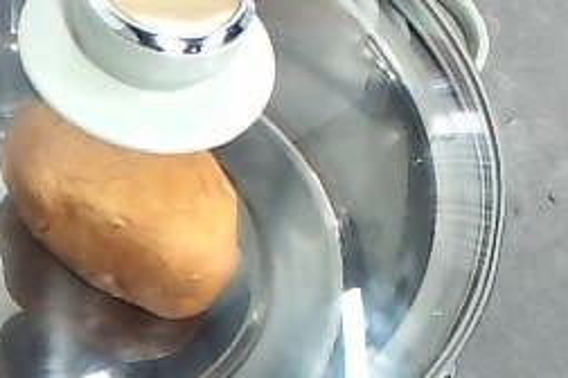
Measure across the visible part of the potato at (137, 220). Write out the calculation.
True span ≈ 8.4 cm
Opposite edges: (5, 181), (240, 251)
Span in pixels = √((240 - 5)² + (251 - 181)²) = 245 px
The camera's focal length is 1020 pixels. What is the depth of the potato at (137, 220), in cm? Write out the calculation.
Distance from the camera = focal length · true span / span in pixels = 1020 · 8.4 / 245 = 35.0 cm
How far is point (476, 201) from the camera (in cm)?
34.2
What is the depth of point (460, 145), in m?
0.356
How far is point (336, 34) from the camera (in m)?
0.391
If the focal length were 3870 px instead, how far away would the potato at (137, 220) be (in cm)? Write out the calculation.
Distance from the camera = focal length · true span / span in pixels = 3870 · 8.4 / 245 = 132.7 cm
